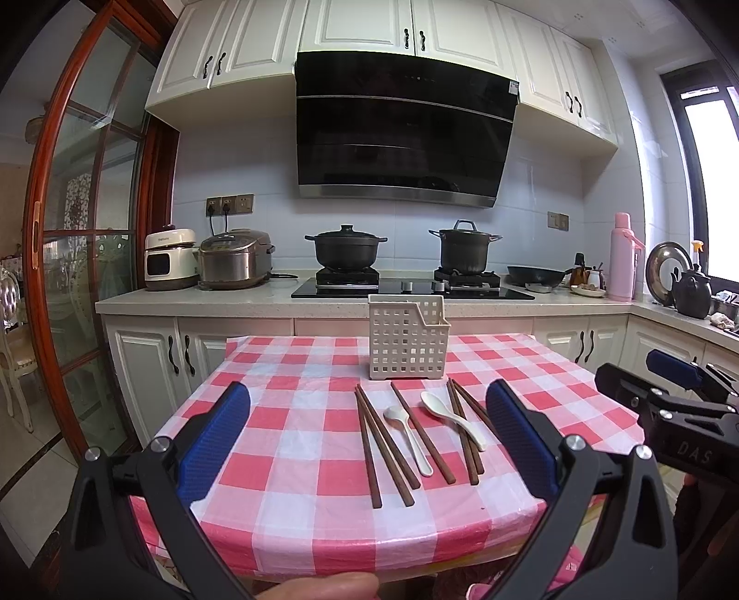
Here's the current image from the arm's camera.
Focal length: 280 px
depth reading for the spot at pixel (247, 310): 72.3 centimetres
3D dist the spot at pixel (127, 358) to the spot at pixel (510, 241): 179.9 centimetres
depth at the spot at pixel (127, 358): 74.1 centimetres
the spot at pixel (604, 253) range from camera: 118.6 centimetres
viewer distance to the spot at pixel (596, 184): 116.6 centimetres
